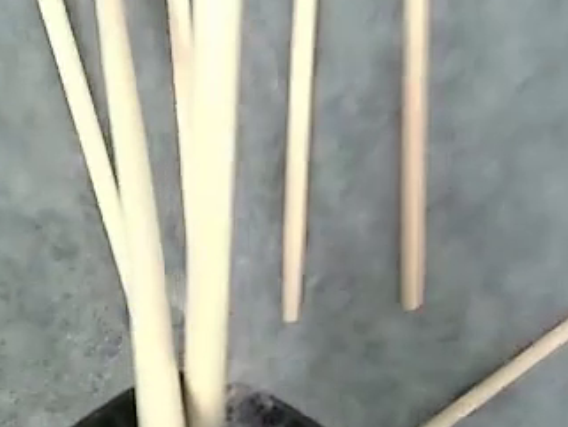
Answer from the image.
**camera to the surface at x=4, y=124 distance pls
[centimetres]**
approximately 19.7 cm

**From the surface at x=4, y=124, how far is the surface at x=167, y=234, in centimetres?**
approximately 4.9 cm

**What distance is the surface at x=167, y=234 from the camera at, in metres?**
approximately 0.214 m

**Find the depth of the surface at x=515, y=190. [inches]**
approximately 9.7 in

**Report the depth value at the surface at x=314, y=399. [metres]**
approximately 0.241 m

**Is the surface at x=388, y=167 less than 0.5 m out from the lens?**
yes

